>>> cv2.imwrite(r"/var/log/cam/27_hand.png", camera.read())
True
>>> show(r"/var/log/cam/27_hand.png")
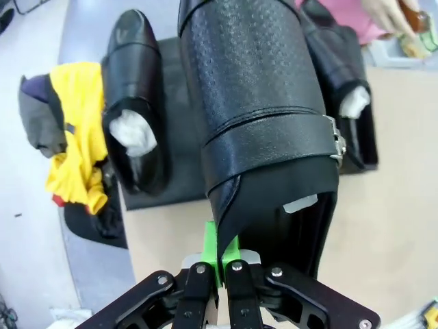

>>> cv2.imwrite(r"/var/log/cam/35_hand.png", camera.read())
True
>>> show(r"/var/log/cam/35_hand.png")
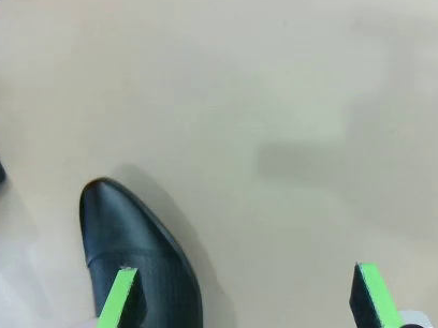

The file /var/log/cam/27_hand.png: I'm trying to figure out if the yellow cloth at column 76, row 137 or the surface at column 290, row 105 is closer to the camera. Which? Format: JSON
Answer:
{"result": "surface at column 290, row 105"}
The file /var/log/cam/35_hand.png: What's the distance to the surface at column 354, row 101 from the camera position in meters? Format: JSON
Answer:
{"result_m": 0.302}
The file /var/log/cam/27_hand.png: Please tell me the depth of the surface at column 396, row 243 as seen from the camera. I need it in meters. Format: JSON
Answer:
{"result_m": 0.427}
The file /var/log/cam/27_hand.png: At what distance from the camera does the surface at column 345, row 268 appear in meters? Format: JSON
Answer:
{"result_m": 0.428}
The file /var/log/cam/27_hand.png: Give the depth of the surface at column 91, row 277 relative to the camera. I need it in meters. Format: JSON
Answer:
{"result_m": 1.341}
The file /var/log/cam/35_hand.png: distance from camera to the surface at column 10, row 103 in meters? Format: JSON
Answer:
{"result_m": 0.411}
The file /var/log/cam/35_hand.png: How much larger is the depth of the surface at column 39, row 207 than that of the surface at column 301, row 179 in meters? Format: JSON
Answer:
{"result_m": 0.095}
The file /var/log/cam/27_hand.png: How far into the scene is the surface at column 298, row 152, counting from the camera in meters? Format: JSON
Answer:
{"result_m": 0.100}
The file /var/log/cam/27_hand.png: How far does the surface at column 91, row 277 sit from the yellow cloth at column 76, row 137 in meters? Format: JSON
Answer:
{"result_m": 1.095}
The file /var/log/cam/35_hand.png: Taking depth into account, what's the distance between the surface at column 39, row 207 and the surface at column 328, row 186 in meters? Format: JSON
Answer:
{"result_m": 0.321}
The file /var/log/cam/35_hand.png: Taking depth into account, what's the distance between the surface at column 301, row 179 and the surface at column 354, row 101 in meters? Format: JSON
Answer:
{"result_m": 0.080}
